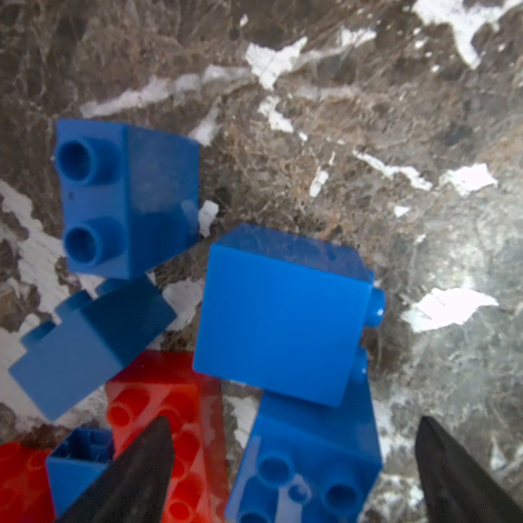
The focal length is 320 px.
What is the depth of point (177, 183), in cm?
9.1
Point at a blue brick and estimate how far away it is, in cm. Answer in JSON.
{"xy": [80, 351], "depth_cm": 8.6}
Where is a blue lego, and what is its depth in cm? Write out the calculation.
Location: (291, 297)
Endpoints: (204, 293), (361, 332)
Size in the image = √((361 − 204)² + (332 − 293)²) = 162 px
Real size ≈ 3.8 cm
Distance from the camera = focal length × real size / size in the image = 320 × 3.8 / 162 = 7.5 cm
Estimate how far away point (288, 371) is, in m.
0.080
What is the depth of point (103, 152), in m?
0.065
